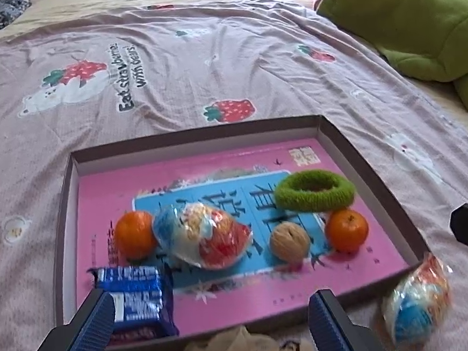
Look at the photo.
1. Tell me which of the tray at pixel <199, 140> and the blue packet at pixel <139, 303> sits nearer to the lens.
the blue packet
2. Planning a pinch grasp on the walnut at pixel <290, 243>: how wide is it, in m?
0.034 m
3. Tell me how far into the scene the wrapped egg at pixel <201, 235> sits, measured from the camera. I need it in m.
0.237 m
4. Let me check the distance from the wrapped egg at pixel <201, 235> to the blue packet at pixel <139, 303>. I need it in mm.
66 mm
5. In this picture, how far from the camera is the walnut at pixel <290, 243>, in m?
0.258 m
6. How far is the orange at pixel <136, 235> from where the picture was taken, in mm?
260 mm
